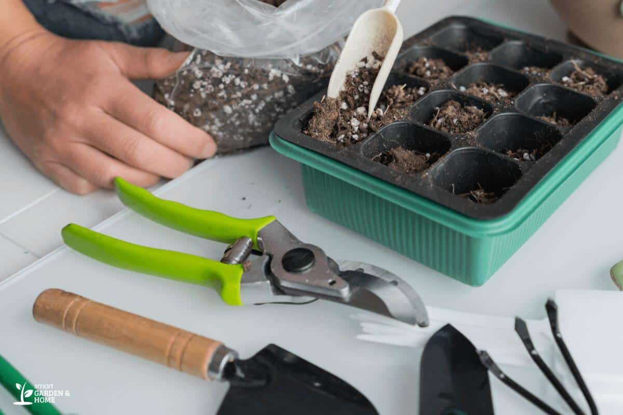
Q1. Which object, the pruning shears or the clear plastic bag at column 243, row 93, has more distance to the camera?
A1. The clear plastic bag.

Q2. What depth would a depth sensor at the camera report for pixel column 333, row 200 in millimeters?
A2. 522 millimeters.

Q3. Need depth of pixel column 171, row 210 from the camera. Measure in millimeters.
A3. 517 millimeters.

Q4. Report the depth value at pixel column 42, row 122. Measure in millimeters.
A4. 576 millimeters.

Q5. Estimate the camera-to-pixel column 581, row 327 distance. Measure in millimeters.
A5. 457 millimeters.

